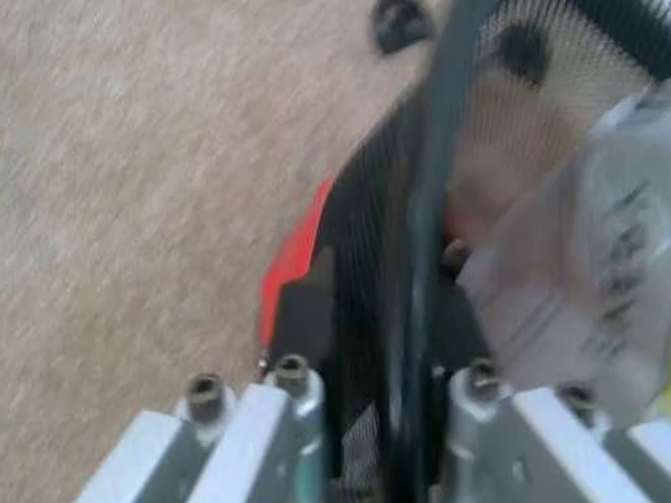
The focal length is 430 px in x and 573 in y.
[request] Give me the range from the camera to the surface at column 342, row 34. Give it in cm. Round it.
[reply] Roughly 40 cm
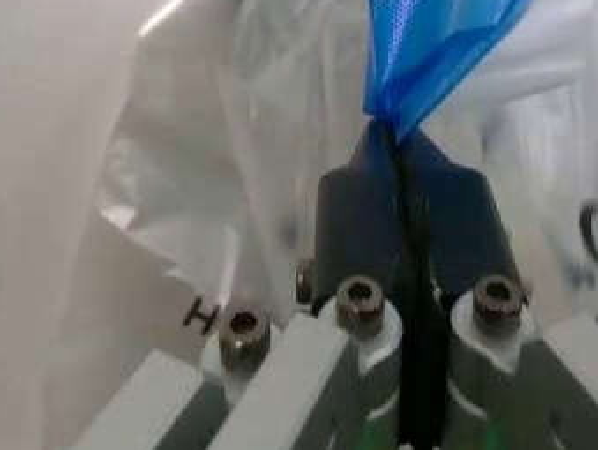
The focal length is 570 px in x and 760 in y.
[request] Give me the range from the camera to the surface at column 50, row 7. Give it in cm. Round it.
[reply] Roughly 31 cm
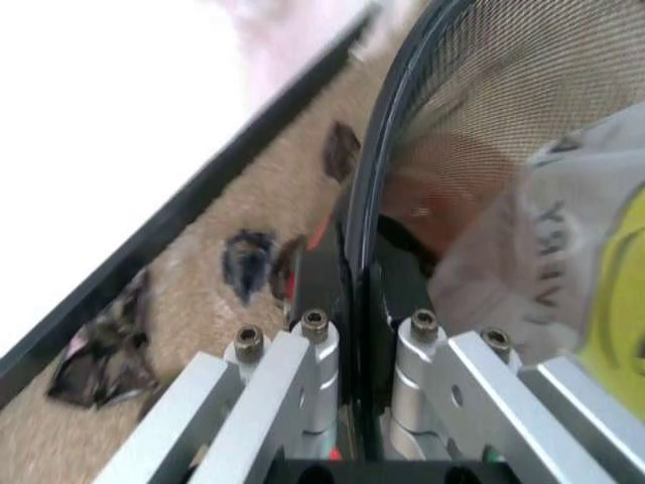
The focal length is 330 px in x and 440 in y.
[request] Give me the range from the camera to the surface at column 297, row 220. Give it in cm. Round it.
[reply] Roughly 41 cm
